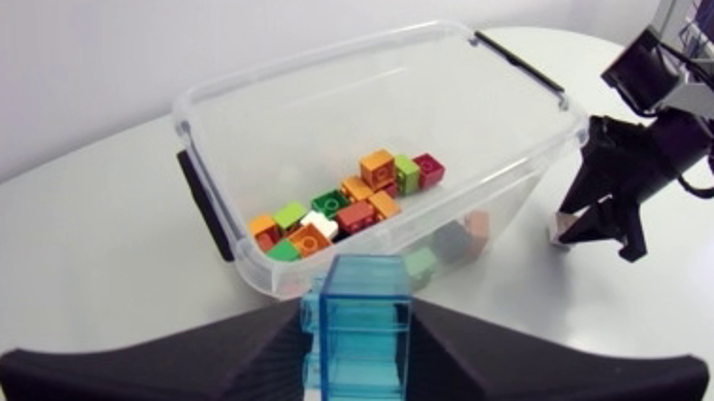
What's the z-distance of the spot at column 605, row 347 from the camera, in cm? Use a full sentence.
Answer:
The spot at column 605, row 347 sits 35.9 cm from the camera.
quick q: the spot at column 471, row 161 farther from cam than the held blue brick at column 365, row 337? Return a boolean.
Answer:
true
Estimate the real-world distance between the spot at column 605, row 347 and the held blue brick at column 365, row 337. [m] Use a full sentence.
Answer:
The direct distance between the spot at column 605, row 347 and the held blue brick at column 365, row 337 works out to 0.378 m.
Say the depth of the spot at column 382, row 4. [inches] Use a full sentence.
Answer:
Looking through the camera, the spot at column 382, row 4 is about 25.2 in away.
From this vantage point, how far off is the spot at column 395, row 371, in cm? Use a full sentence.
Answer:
Along the camera's viewing axis, the spot at column 395, row 371 is 9.6 cm out.
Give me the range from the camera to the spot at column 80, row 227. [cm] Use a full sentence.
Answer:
The distance from the camera to the spot at column 80, row 227 is 42.1 cm.
